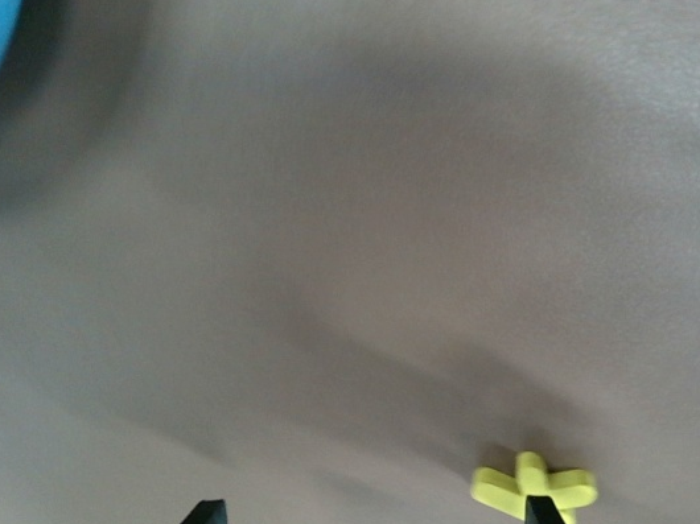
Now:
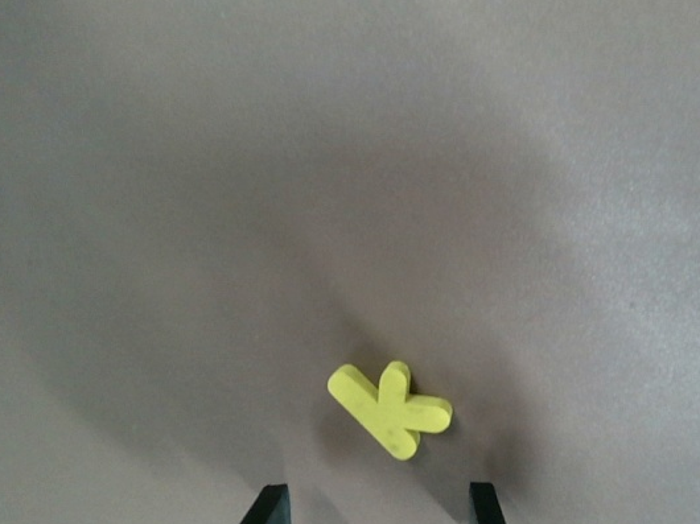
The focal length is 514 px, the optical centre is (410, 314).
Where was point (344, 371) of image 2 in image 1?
[481, 477]
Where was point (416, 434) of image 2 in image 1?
[571, 511]
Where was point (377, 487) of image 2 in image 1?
out of view
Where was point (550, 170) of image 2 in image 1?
[607, 245]
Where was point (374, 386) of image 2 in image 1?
[514, 481]
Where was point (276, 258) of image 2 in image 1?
[383, 402]
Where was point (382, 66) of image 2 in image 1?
[409, 213]
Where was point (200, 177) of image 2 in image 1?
[290, 360]
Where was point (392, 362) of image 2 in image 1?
[521, 454]
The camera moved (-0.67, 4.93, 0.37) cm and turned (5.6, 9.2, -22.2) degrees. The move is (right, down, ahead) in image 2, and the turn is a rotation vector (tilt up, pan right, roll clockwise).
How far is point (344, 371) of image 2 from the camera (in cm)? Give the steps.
Match in image 1: (481, 477)
Lens distortion: small
With the camera's turn undone = (481, 477) rotated by (-5.6, -9.2, 22.2) degrees = (322, 533)
Shift in y = 533 - 371 = 162 px
Pixels from centre = 533 - 314 = 219 px
Depth = (focal length · move down - pixels from centre · move ahead) / shift = (514 · 4.93 - 219 · 0.37) / 162 = (2534.02 - 81.03) / 162 = 2452.99 / 162 = 15.1 cm
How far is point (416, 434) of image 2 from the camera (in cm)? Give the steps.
Match in image 1: (571, 511)
Lens distortion: small
With the camera's turn undone = (571, 511) rotated by (-5.6, -9.2, 22.2) degrees = (395, 597)
Shift in y = 597 - 434 = 163 px
Pixels from centre = 597 - 314 = 283 px
Depth = (focal length · move down - pixels from centre · move ahead) / shift = (514 · 4.93 - 283 · 0.37) / 163 = (2534.02 - 104.71) / 163 = 2429.31 / 163 = 14.9 cm
